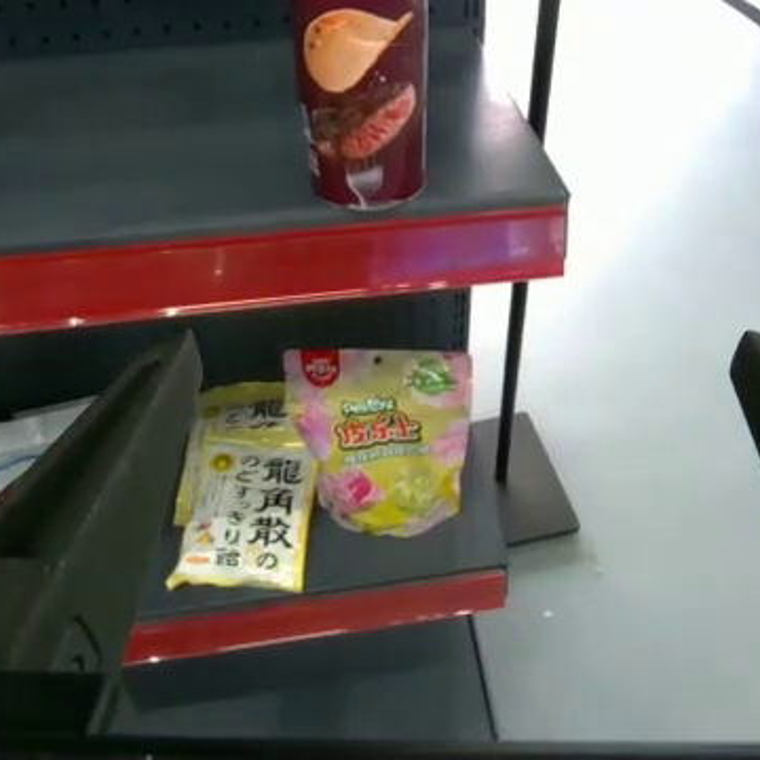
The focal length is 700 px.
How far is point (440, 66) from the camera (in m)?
0.530
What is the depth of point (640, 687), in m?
1.166
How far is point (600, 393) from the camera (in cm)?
163.2
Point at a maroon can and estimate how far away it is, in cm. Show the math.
Pixel: (364, 96)
Edges: (302, 105), (425, 105)
Span in the image = 425 - 302 = 123 px
Actual span ~ 6.3 cm
Depth = focal length * actual span / span in the image = 700 * 6.3 / 123 = 35.9 cm
